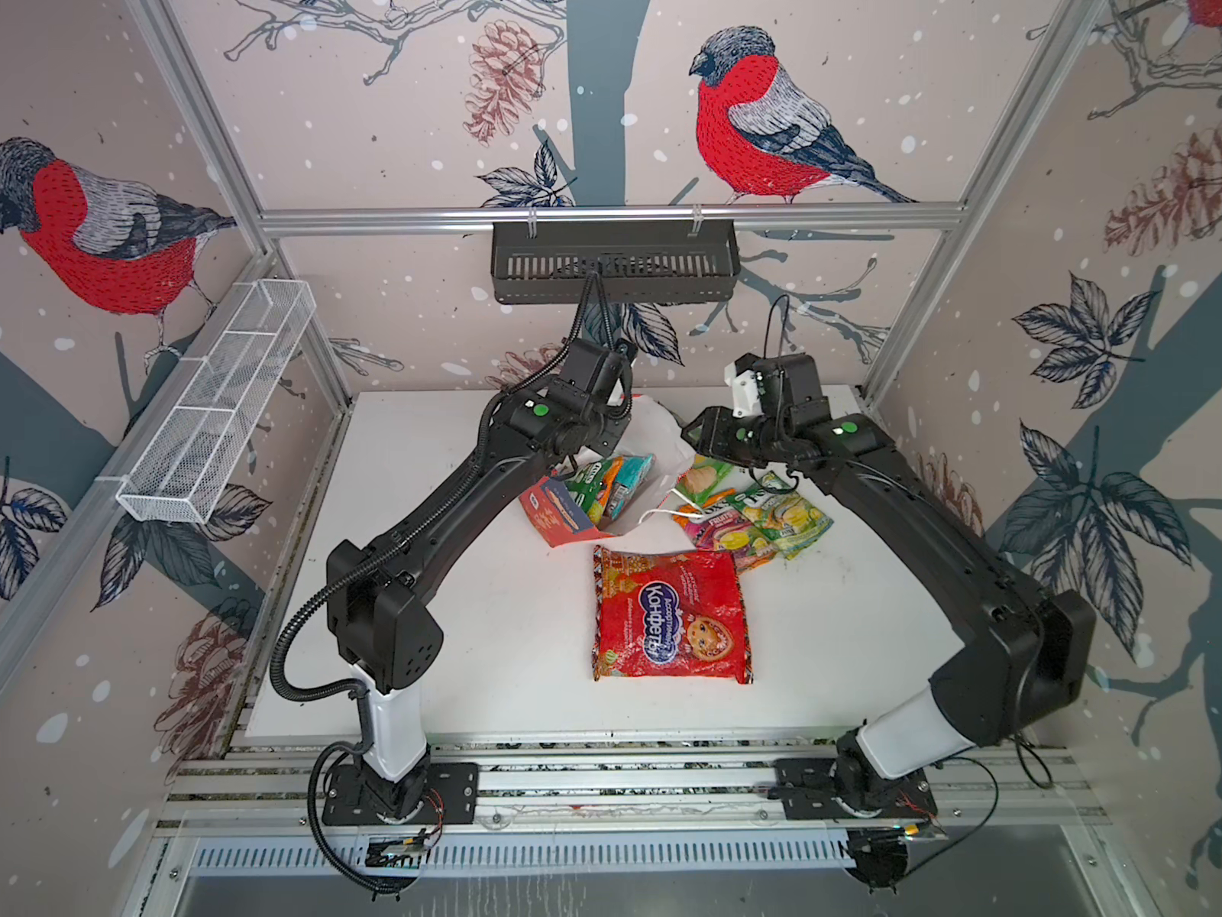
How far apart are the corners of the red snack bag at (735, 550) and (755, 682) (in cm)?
20.4
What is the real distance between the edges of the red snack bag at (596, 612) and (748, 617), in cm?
23.4
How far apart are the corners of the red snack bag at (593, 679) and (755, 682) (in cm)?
23.5
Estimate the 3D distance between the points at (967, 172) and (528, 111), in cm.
71.5
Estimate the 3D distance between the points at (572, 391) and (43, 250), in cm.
59.1
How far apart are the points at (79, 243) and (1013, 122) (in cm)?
125.7
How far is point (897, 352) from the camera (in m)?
1.168
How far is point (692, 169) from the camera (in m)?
0.910
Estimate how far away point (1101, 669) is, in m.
0.714
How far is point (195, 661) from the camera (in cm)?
81.2
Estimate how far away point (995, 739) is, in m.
0.443
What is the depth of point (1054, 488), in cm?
77.7
